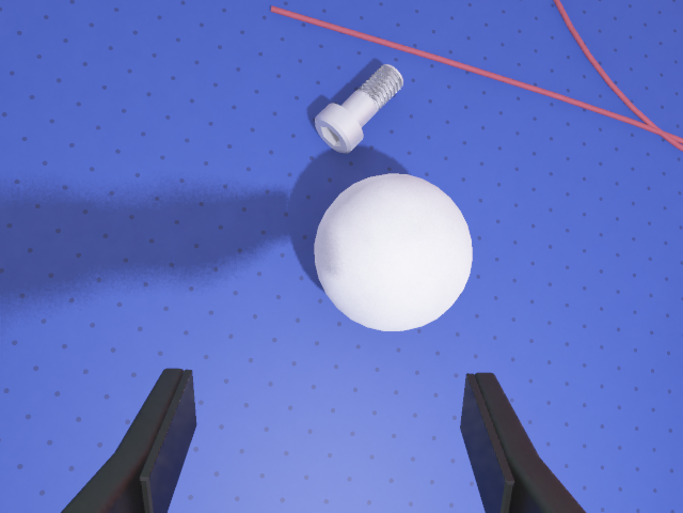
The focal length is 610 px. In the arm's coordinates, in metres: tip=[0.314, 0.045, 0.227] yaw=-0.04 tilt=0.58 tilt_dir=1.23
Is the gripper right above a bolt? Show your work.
Bolt: pixel (358, 110)
Going straight down, the gripper lands at: (271, 379)
Error right in the image ≈ 0.038 m
Error up in the image ≈ 0.135 m
Image right, in the arm's axes = (cos(yaw), sin(yaw)) = (cos(-0.04), sin(-0.04)) = (0.999, -0.040)
Image up, in the arm's axes = (-sin(yaw), cos(yaw)) = (0.040, 0.999)
Move = error right × image right + error up × image up = 0.038 × (0.999, -0.040) + 0.135 × (0.040, 0.999) = (0.043, 0.133) m
New position = tip + move = (0.314, 0.045) + (0.043, 0.133) = (0.357, 0.178) m
Length of the move = √(0.043² + 0.133²) = 0.140 m
Lined up (within 0.02 m)? 0.140 ≥ 0.02, so no
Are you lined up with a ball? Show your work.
Ball: pixel (393, 252)
Going straight down, the gripper lands at: (271, 379)
Error right in the image ≈ 0.040 m
Error up in the image ≈ 0.053 m
Image right, in the arm's axes = (cos(yaw), sin(yaw)) = (cos(-0.04), sin(-0.04)) = (0.999, -0.040)
Image up, in the arm's axes = (-sin(yaw), cos(yaw)) = (0.040, 0.999)
Move = error right × image right + error up × image up = 0.040 × (0.999, -0.040) + 0.053 × (0.040, 0.999) = (0.042, 0.051) m
New position = tip + move = (0.314, 0.045) + (0.042, 0.051) = (0.356, 0.096) m
Length of the move = √(0.042² + 0.051²) = 0.066 m
Lined up (within 0.02 m)? 0.066 ≥ 0.02, so no
